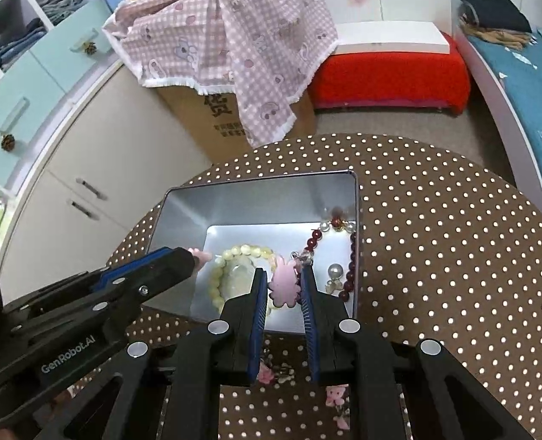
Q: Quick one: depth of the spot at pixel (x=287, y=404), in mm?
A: Somewhere near 155 mm.
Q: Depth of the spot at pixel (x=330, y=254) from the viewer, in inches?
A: 7.8 in, roughly.
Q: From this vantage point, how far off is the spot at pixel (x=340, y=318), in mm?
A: About 86 mm from the camera.
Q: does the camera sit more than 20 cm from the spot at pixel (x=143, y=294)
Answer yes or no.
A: no
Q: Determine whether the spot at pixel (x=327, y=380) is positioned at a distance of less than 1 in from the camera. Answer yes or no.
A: no
